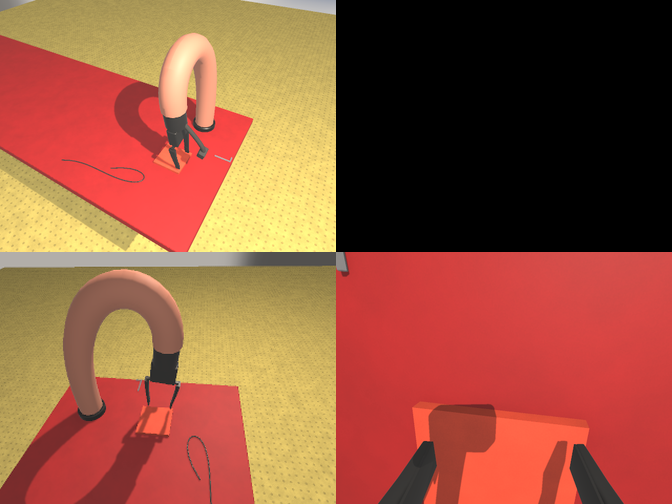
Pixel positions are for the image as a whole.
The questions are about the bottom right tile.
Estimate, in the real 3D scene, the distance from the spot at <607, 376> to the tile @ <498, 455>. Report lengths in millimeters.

About 77 mm.

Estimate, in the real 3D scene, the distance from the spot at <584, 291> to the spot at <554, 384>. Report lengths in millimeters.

About 48 mm.

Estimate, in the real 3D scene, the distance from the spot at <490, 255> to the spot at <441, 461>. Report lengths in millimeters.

About 123 mm.

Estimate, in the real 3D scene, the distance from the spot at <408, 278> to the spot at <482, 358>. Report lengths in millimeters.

About 57 mm.

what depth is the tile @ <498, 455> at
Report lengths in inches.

About 4.8 in.

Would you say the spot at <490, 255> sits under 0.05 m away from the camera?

no

